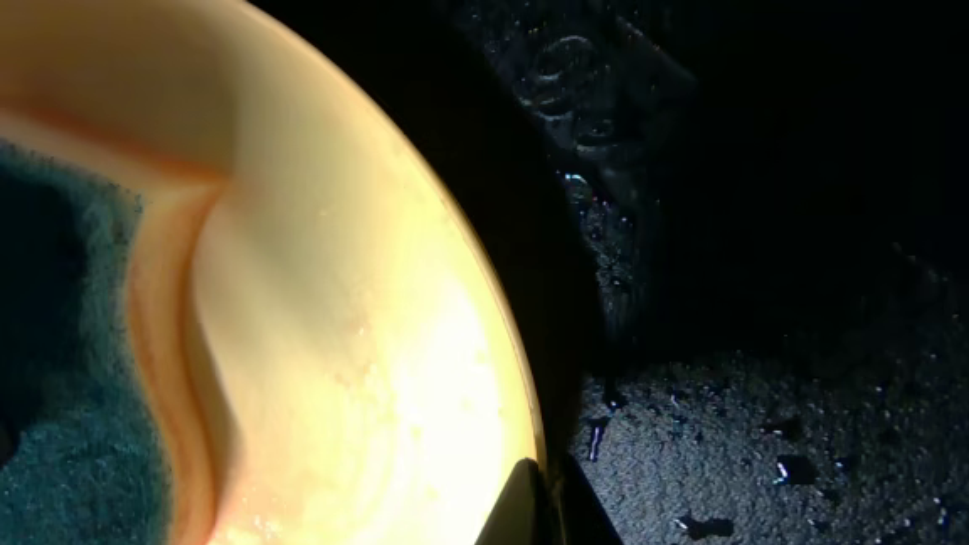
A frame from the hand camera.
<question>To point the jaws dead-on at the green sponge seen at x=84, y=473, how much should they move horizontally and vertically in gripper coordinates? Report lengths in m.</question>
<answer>left by 0.124 meters, down by 0.035 meters</answer>
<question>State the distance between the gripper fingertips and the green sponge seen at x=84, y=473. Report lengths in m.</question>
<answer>0.136 meters</answer>
